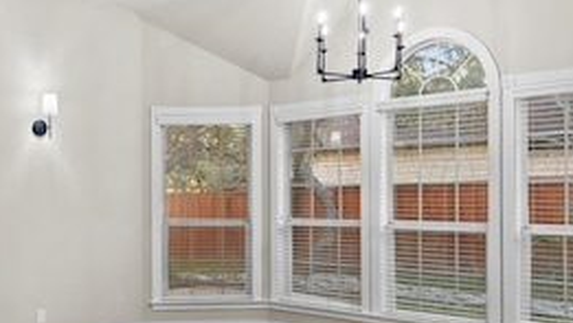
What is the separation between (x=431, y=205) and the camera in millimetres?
5662

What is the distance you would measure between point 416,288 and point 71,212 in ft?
9.82

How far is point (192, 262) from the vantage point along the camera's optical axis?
21.1 feet

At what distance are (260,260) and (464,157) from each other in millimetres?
2133

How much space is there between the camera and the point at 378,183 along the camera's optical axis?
19.4ft

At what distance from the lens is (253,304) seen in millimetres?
6444

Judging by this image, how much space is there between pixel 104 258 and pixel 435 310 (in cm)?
289

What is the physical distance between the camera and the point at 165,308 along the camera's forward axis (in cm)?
626

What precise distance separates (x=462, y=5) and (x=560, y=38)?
80cm

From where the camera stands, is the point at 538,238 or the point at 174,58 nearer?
the point at 538,238

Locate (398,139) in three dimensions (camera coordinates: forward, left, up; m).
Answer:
(5.88, -0.92, 0.17)

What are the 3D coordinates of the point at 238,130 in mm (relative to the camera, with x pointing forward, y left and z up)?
(6579, 480, 281)

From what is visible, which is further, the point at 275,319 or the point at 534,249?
the point at 275,319

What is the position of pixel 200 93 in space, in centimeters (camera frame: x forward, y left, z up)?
(649, 83, 63)

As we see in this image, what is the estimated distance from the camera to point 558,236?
506cm

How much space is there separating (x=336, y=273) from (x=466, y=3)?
8.19 ft

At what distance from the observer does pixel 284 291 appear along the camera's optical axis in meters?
6.46

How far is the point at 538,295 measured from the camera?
16.8 ft

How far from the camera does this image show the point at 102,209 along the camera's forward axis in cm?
597

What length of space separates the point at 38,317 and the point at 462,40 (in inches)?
159
